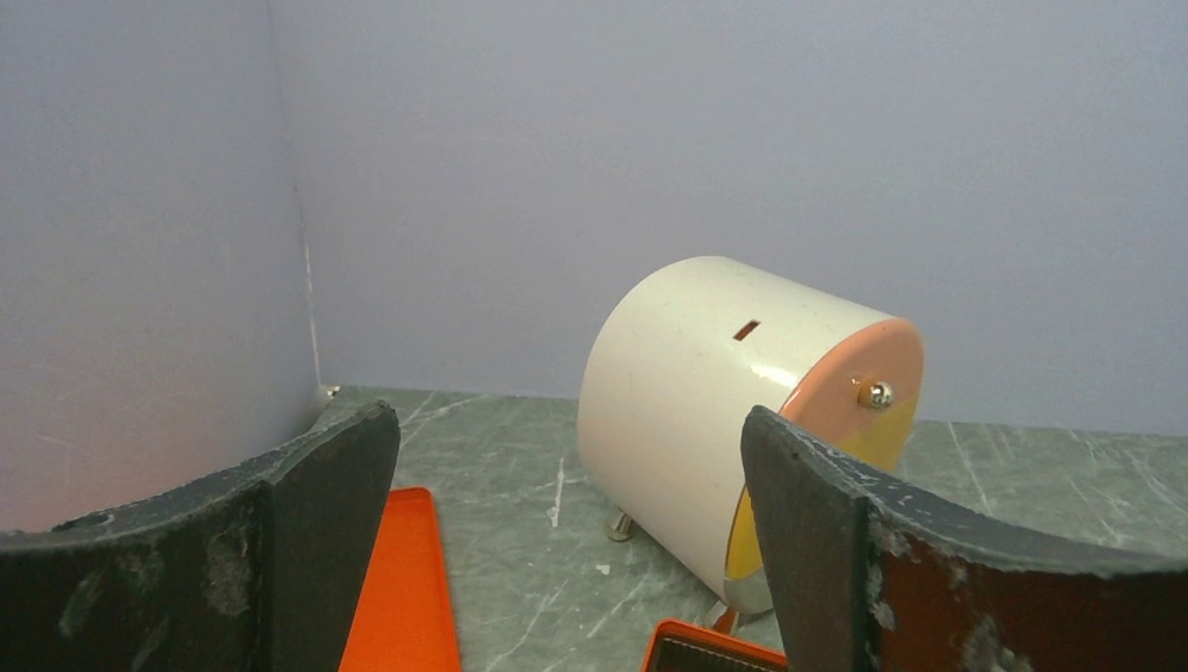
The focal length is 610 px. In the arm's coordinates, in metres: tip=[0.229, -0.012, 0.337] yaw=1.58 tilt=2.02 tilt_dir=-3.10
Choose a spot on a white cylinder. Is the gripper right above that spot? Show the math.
White cylinder: at (723, 339)
Where the gripper would land: below the picture
Error right in the picture ≈ 0.100 m
Error up in the picture ≈ 0.246 m
Picture right, in the arm's axes = (cos(yaw), sin(yaw)) = (cos(1.58), sin(1.58)) = (-0.009, 1.000)
Picture up, in the arm's axes = (-sin(yaw), cos(yaw)) = (-1.000, -0.009)
Move = error right * picture right + error up * picture up = 0.100 * (-0.009, 1.000) + 0.246 * (-1.000, -0.009) = (-0.247, 0.098) m
Target = tip + move = (0.229, -0.012) + (-0.247, 0.098) = (-0.018, 0.086) m
Length of the move = sqrt((-0.247)^2 + 0.098^2) = 0.266 m
Lined up (within 0.02 m)? 0.266 >= 0.02, so no
